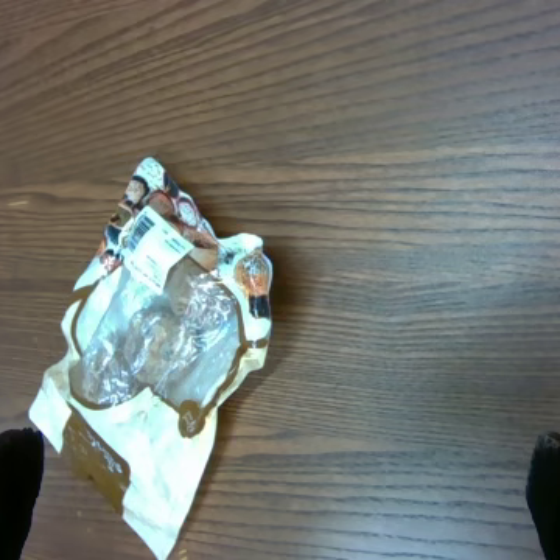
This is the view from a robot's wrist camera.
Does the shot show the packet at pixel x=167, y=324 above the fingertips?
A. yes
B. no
A
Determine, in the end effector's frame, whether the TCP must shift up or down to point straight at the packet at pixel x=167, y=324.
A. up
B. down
B
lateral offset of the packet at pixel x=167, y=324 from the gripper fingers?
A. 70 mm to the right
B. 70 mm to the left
B
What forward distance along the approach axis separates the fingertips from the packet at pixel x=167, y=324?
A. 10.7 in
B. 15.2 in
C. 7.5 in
C
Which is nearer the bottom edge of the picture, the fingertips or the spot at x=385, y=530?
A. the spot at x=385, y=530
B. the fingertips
A
